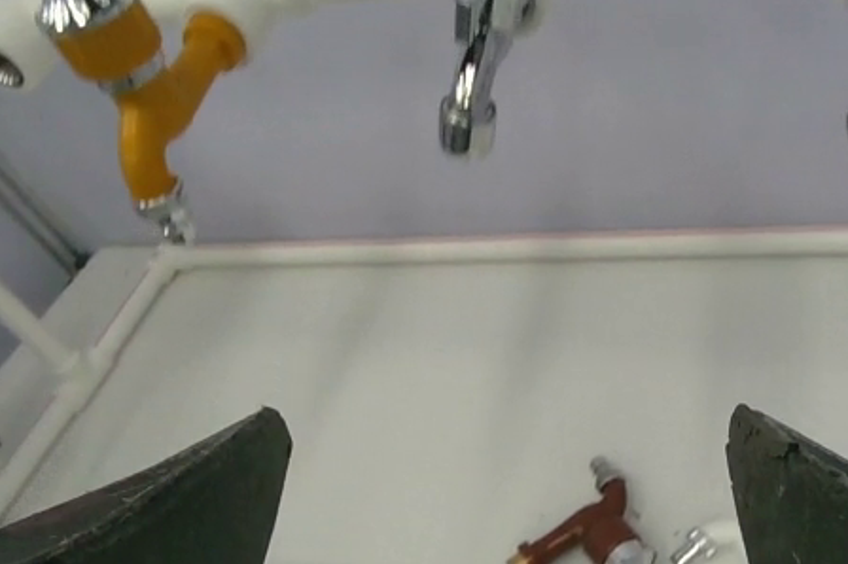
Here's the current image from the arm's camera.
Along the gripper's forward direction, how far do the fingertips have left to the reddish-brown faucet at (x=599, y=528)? 146 millimeters
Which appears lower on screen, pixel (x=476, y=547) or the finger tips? Pixel (x=476, y=547)
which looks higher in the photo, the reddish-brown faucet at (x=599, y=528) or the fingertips The fingertips
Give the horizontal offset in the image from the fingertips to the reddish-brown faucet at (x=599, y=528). Right by 55 millimeters
